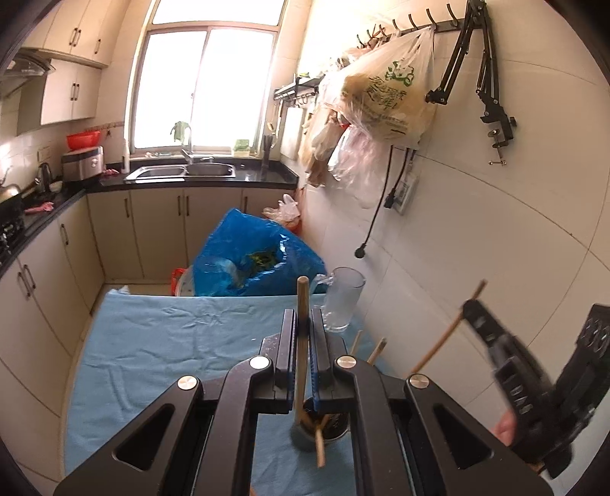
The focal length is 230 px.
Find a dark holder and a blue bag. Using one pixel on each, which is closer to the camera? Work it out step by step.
Dark holder: pixel (324, 427), depth ~ 28.2 cm
Blue bag: pixel (251, 260), depth ~ 87.1 cm
Depths: 28.2 < 87.1
Closer: dark holder
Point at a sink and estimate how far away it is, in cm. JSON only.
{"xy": [183, 171], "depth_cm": 135.0}
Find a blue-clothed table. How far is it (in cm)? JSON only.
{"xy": [160, 343], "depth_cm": 41.7}
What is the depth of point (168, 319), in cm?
47.8
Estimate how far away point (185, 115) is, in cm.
147.1
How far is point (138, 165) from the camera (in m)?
1.409
